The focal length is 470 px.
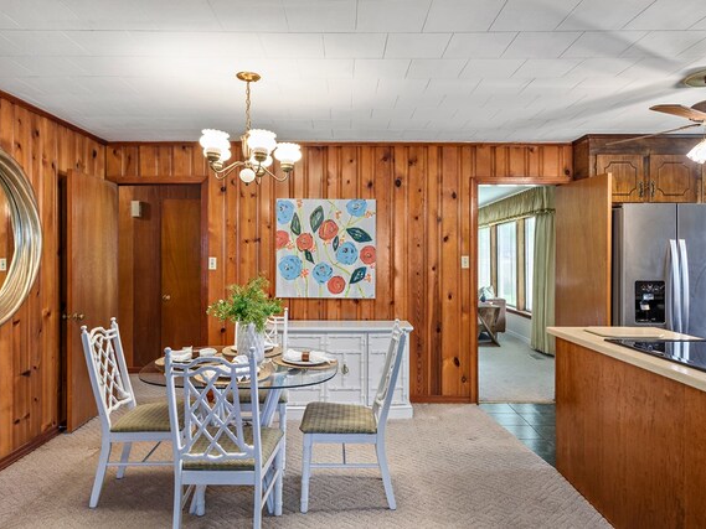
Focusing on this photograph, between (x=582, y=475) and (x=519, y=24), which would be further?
(x=582, y=475)

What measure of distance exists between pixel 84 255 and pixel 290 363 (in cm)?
214

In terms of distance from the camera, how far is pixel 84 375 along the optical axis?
3740 millimetres

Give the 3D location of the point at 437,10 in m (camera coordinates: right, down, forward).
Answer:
(0.37, -1.11, 2.08)

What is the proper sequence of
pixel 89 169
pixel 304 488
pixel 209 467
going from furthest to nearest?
1. pixel 89 169
2. pixel 304 488
3. pixel 209 467

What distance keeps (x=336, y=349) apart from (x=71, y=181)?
2.45 metres

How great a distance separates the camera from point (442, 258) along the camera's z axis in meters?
4.41

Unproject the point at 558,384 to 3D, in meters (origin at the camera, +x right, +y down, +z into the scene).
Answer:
(1.26, 0.74, 2.95)

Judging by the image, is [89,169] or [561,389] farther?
[89,169]

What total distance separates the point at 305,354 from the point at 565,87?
2334 mm

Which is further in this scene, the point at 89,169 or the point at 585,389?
the point at 89,169

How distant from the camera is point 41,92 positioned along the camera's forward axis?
9.88 feet

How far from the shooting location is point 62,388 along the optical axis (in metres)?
3.64

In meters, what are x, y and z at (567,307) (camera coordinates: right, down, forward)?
(1.92, 0.39, 4.31)

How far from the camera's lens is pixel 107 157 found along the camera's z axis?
170 inches

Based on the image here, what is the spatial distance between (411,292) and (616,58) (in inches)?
95.3

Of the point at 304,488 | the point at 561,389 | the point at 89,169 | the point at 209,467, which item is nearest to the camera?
the point at 209,467

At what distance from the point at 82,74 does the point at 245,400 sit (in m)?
2.17

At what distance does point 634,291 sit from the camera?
3.69m

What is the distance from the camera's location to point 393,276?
4390 mm

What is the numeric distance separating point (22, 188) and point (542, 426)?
4.22 meters

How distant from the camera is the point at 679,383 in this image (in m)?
1.89

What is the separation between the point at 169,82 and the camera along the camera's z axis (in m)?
2.85
